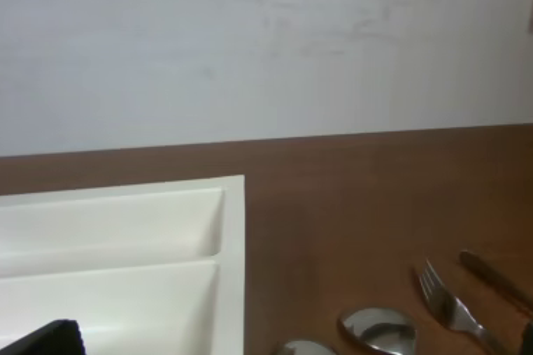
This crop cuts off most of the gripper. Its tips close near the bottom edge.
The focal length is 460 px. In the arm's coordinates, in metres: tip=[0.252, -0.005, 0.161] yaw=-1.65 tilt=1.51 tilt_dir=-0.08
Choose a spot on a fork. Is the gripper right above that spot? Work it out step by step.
Fork: at (449, 312)
Going straight down, the gripper lands: below the image
Gap right in the image ≈ 0.103 m
Gap up in the image ≈ 0.176 m
Image right, in the arm's axes = (cos(yaw), sin(yaw)) = (cos(-1.65), sin(-1.65)) = (-0.079, -0.997)
Image up, in the arm's axes = (-sin(yaw), cos(yaw)) = (0.997, -0.079)
Move = gap right · image right + gap up · image up = 0.103 · (-0.079, -0.997) + 0.176 · (0.997, -0.079) = (0.167, -0.117) m
Goal = tip + move = (0.252, -0.005) + (0.167, -0.117) = (0.419, -0.122) m
Distance to move = √(0.167² + (-0.117)²) = 0.204 m
Lined up (within 0.02 m)? 0.204 ≥ 0.02, so no
